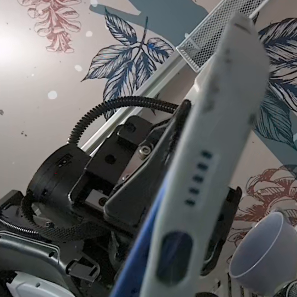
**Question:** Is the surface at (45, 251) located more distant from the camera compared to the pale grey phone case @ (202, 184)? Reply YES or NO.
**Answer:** YES

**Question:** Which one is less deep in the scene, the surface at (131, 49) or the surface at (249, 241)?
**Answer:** the surface at (249, 241)

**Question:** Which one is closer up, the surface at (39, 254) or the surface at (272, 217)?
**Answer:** the surface at (39, 254)

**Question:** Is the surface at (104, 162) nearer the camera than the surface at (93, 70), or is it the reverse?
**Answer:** the surface at (104, 162)

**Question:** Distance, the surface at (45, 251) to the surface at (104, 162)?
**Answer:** 19.5 centimetres

